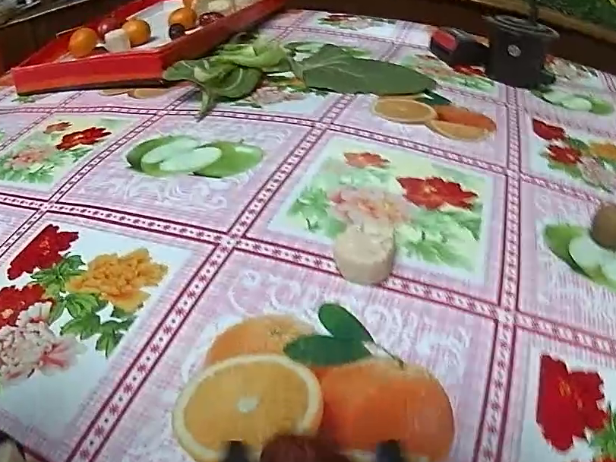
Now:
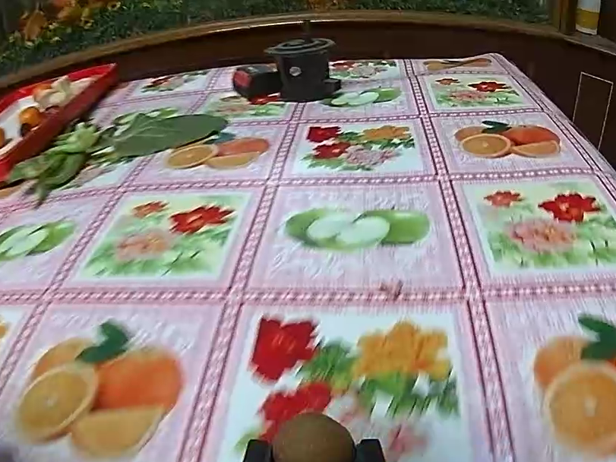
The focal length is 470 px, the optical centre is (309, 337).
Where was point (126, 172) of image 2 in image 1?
[323, 105]
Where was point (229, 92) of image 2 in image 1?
[424, 50]
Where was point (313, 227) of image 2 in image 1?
[574, 247]
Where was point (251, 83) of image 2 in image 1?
[457, 49]
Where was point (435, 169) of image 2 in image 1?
out of view
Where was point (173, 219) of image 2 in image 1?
[402, 182]
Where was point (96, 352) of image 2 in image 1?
[317, 347]
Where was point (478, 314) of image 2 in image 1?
out of view
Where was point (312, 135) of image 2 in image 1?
[538, 129]
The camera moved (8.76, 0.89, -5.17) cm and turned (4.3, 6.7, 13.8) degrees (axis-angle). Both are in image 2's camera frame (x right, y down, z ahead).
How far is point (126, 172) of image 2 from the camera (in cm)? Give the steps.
Match in image 1: (323, 105)
Lens distortion: too large to triangulate
Depth by eye ≈ 33.7 cm
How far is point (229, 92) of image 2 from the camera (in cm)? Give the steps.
Match in image 1: (424, 50)
Lens distortion: too large to triangulate
Depth by eye ≈ 45.9 cm
